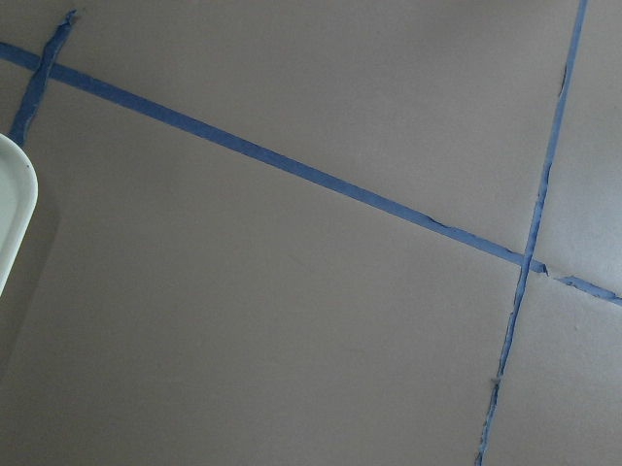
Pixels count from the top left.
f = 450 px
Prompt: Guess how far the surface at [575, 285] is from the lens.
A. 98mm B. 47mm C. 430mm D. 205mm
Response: C

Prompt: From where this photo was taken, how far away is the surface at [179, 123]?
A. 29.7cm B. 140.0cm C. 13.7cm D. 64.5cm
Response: A

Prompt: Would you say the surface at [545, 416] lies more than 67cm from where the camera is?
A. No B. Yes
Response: A

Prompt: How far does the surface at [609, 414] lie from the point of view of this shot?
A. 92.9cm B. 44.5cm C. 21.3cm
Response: B

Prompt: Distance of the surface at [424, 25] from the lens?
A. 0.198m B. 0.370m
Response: B

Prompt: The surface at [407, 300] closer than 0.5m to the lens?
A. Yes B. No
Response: A

